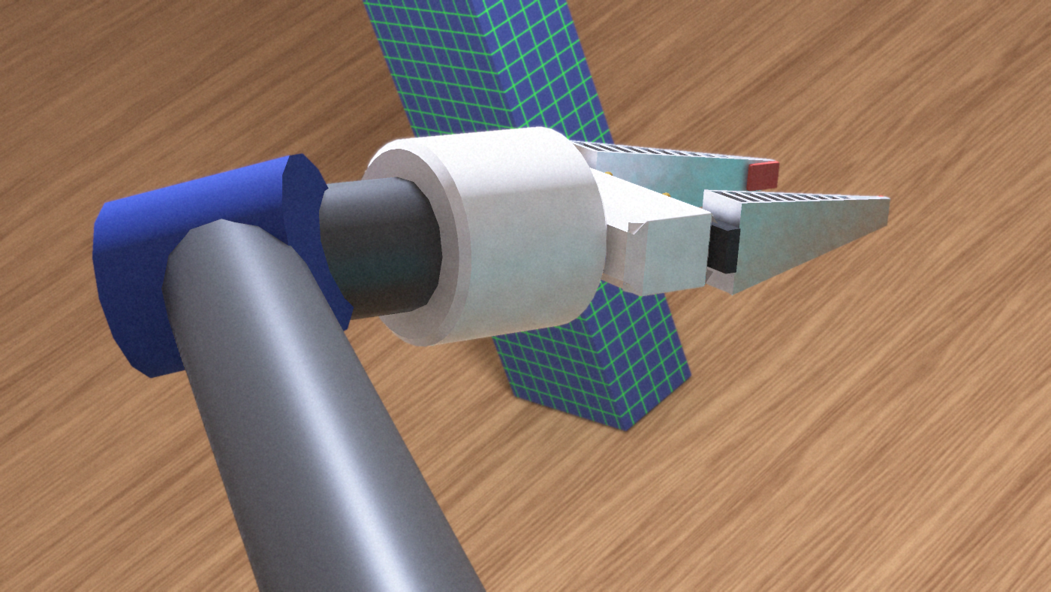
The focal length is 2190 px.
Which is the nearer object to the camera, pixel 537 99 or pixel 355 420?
pixel 355 420

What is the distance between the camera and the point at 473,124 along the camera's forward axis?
2.208m

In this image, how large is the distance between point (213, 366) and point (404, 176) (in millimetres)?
174

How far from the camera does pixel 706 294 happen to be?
2526mm

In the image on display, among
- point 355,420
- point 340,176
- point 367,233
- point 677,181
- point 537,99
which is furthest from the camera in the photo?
point 340,176

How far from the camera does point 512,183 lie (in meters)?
0.748

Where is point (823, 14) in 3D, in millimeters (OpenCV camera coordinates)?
(421, -396, 3086)

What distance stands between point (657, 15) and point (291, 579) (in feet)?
9.352

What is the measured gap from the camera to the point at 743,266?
790 mm

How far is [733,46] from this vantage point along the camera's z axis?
10.139ft

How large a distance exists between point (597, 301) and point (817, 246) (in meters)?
1.445

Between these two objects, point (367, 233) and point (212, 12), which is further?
point (212, 12)

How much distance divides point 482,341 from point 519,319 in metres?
1.836

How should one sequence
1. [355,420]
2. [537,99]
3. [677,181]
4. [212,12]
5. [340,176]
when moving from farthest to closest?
[212,12] > [340,176] > [537,99] > [677,181] > [355,420]

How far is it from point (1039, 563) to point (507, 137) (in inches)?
50.96

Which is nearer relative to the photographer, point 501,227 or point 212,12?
point 501,227

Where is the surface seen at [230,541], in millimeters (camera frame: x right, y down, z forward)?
(-323, 268, 2398)

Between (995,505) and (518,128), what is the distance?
1.914 ft

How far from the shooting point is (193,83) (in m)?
3.653

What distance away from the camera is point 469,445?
7.909 ft

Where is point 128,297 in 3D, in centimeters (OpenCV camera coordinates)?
(-12.6, 0.1, 69.5)

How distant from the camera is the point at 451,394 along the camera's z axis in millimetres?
2517

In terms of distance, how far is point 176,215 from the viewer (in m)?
0.696
